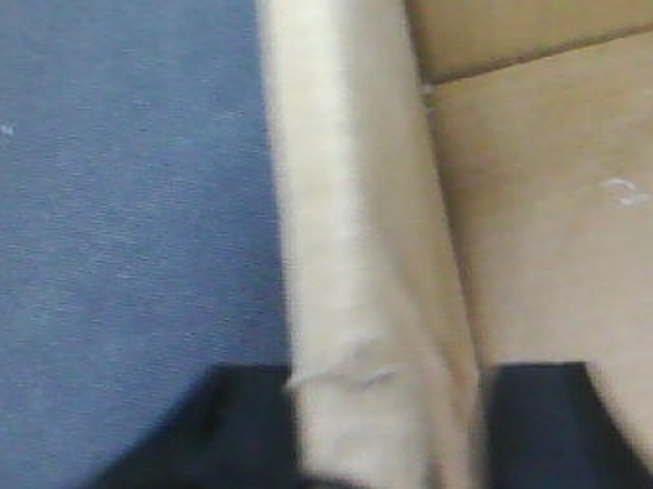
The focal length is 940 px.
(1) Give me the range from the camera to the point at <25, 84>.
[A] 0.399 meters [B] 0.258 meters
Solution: A
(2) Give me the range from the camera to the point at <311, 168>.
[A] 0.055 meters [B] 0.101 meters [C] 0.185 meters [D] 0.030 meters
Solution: B
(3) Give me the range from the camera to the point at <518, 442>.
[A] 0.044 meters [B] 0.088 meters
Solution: B
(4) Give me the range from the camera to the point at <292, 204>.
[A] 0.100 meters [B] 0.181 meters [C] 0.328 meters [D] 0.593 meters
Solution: A
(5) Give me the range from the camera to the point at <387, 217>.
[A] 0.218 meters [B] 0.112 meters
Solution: B
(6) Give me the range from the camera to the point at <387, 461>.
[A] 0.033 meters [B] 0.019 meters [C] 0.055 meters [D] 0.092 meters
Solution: D
